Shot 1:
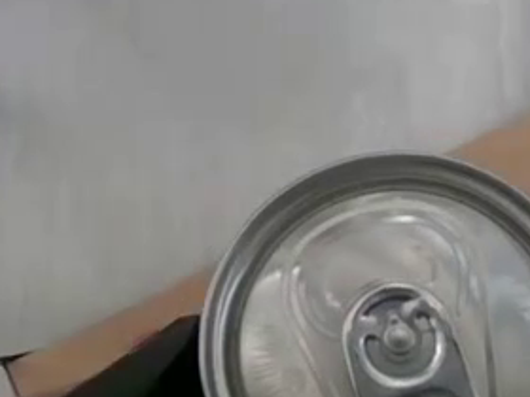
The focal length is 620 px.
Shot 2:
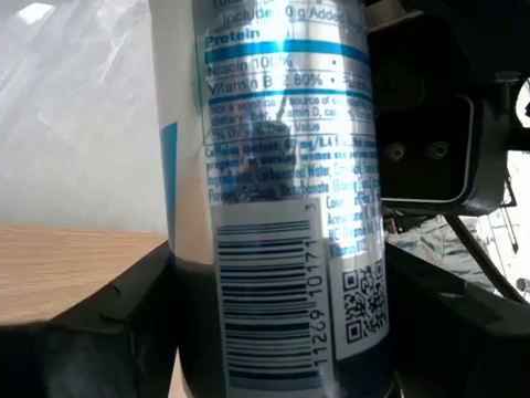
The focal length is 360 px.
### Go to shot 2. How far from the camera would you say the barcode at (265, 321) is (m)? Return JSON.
{"value_m": 0.068}

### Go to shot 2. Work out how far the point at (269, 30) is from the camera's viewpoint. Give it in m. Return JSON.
{"value_m": 0.067}

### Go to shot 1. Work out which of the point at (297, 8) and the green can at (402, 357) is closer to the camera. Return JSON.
{"value": "green can at (402, 357)"}

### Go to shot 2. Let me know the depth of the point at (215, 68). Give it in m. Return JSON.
{"value_m": 0.068}

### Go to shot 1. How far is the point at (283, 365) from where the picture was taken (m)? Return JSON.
{"value_m": 0.086}

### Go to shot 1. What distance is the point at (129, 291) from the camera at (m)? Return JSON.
{"value_m": 0.376}

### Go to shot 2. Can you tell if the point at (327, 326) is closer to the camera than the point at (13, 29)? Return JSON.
{"value": true}

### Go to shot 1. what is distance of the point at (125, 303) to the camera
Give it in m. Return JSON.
{"value_m": 0.375}

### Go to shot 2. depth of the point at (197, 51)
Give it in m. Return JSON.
{"value_m": 0.069}

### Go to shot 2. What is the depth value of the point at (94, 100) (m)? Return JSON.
{"value_m": 0.315}

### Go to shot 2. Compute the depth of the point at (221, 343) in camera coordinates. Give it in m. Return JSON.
{"value_m": 0.071}

